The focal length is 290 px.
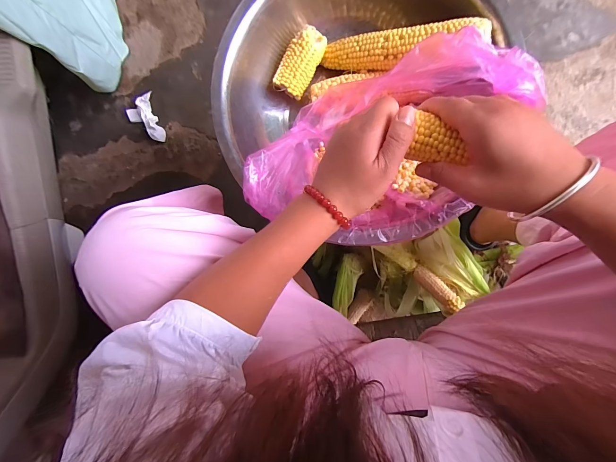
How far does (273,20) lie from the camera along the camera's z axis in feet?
1.32

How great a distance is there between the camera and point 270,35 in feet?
1.33

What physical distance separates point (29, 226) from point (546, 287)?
0.75 m

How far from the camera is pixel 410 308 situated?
59.7cm

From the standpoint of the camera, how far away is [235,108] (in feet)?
1.17

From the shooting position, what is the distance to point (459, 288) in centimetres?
55.4

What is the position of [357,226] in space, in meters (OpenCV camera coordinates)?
(0.056, -0.005, 0.326)

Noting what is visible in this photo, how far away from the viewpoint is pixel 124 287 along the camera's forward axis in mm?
267

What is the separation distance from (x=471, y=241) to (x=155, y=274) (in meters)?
0.59

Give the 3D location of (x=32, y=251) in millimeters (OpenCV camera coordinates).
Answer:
(-467, 34, 494)

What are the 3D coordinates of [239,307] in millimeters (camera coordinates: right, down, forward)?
(-58, 65, 246)

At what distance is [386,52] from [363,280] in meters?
0.45

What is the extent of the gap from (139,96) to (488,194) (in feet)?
2.64

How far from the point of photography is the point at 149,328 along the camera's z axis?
8.89 inches

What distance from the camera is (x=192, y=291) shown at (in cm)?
25.4

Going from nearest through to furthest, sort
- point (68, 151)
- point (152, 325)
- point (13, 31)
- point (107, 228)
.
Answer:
point (152, 325) → point (107, 228) → point (13, 31) → point (68, 151)

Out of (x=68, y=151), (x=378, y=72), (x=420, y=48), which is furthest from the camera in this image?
(x=68, y=151)

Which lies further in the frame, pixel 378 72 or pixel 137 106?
pixel 137 106

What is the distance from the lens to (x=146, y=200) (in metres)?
0.35

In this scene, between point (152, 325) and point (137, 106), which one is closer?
point (152, 325)

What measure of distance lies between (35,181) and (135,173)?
246 mm

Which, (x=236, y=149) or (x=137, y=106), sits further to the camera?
(x=137, y=106)

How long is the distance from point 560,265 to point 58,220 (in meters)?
0.79
